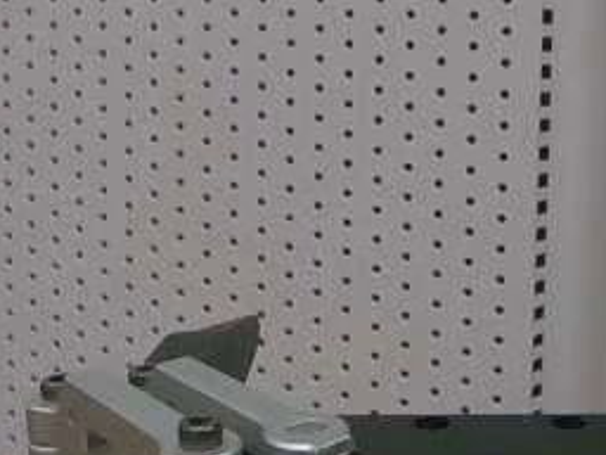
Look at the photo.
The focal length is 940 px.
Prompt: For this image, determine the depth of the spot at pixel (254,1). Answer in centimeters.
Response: About 50.9cm

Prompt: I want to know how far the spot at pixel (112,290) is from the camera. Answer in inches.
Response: About 22.8in

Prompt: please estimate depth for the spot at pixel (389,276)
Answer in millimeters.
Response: About 506mm

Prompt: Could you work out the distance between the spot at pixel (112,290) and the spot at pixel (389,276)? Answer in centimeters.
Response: About 17.4cm

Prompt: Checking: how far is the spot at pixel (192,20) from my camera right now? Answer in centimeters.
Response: About 52.6cm

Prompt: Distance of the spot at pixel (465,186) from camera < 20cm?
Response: No

